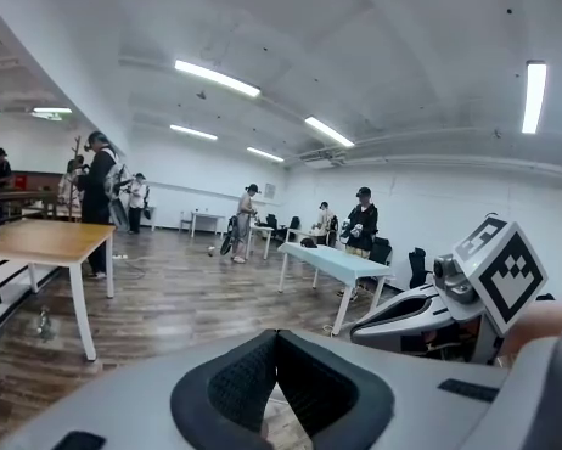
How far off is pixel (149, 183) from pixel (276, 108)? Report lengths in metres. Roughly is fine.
about 4.15 m
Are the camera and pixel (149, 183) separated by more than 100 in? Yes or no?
yes
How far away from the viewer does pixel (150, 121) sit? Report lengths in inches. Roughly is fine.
about 168 in
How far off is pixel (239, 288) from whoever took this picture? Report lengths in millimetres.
about 2424 mm
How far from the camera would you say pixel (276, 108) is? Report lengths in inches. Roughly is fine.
about 147 in
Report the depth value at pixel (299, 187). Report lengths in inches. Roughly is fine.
about 256 in
